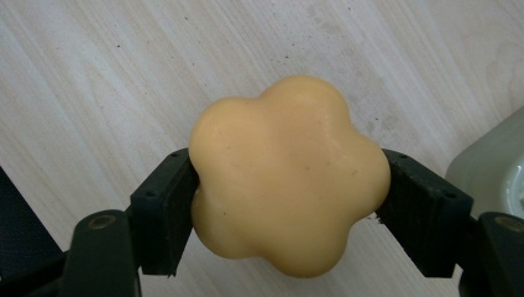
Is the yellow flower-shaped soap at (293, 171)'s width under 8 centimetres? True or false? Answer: True.
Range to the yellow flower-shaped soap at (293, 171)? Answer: Somewhere near 7.4 centimetres.
